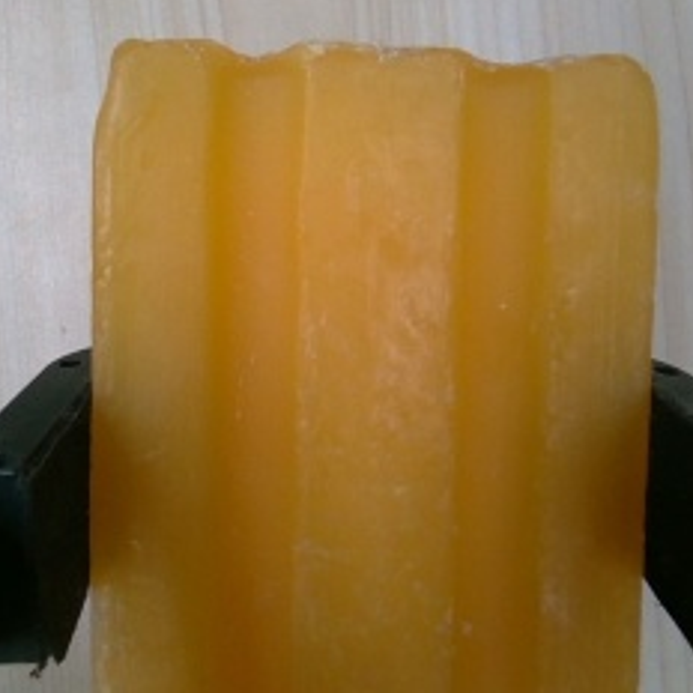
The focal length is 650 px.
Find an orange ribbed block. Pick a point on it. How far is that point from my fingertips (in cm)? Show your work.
Where the fingertips would meet: pixel (342, 384), depth ~ 11.2 cm
Orange ribbed block: pixel (374, 365), depth ~ 7.5 cm
Ahead = object depth - fingertip depth = 7.5 - 11.2 = -3.7 cm
Right of the fingertips ~ 0.1 cm
Down from the fingertips ~ -0.5 cm
Straight-line distance = sqrt(ahead**2 + right**2 + down**2) = sqrt((-3.7)**2 + 0.1**2 + (-0.5)**2) = 3.7 cm
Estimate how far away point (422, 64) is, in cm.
7.5
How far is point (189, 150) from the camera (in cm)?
7.5
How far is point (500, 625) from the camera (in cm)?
7.7
